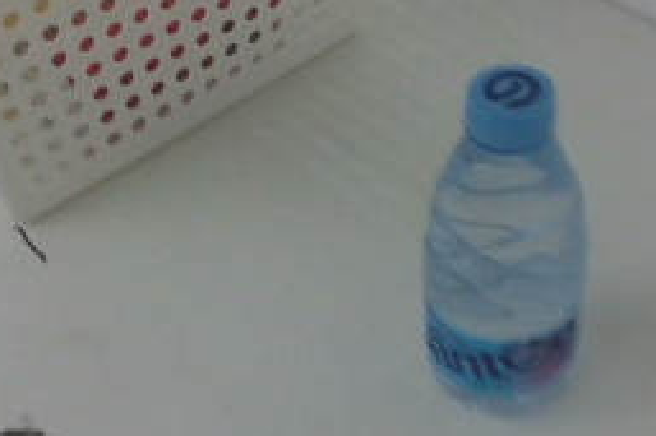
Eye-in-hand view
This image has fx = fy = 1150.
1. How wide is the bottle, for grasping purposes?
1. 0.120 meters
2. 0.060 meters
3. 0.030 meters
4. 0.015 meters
2
